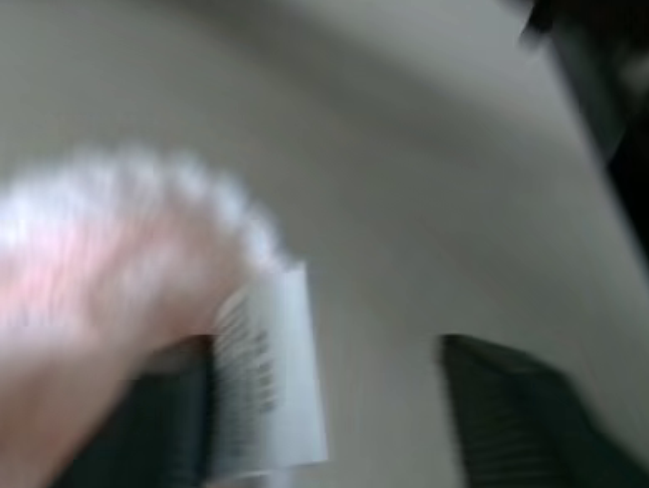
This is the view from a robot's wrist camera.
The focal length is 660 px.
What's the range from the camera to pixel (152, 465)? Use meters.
0.07 m.
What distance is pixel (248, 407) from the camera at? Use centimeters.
9 cm.
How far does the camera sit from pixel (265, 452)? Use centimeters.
8 cm.
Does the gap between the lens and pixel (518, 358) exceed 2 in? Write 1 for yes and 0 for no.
1
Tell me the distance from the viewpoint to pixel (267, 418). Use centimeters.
8 cm.
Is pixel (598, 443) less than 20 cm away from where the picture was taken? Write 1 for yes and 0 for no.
1
